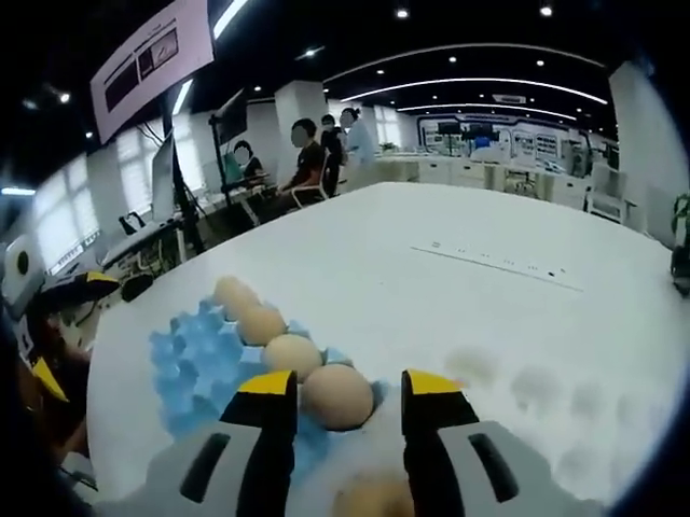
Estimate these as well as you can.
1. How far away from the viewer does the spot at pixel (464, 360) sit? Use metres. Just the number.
0.166
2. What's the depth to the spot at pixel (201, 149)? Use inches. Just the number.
129.1
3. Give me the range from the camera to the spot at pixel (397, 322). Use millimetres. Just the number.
224
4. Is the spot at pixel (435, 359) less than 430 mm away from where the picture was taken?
Yes
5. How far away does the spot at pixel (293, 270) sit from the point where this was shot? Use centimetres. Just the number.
35.3
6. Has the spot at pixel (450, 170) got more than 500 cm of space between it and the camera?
No
